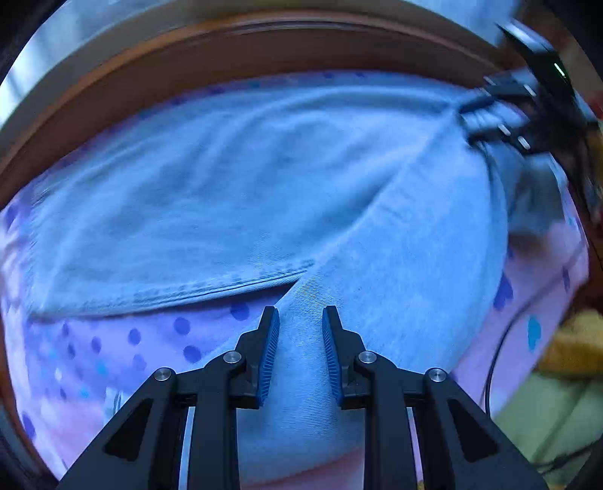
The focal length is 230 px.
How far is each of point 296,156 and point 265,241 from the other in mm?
80

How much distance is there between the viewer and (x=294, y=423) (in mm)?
100

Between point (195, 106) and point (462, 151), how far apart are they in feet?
0.969

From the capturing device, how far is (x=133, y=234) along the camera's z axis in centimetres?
16.0

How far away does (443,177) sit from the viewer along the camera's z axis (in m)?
0.179

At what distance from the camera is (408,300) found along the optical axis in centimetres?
13.5

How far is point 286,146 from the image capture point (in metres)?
0.186

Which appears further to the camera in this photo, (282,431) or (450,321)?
(450,321)

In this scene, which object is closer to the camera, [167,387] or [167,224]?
[167,387]

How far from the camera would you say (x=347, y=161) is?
18.5cm

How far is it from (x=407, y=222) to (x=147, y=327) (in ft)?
0.686

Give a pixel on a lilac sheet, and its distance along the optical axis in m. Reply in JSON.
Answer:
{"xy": [124, 354], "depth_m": 0.133}

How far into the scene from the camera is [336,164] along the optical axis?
0.603ft

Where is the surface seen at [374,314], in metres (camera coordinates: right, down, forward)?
(0.043, 0.036, 0.129)

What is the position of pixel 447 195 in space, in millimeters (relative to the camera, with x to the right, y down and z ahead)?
(130, -51, 171)

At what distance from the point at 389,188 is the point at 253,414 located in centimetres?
17.6

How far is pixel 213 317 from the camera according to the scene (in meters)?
0.146

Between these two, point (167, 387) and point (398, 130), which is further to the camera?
point (398, 130)

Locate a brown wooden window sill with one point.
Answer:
(264,42)
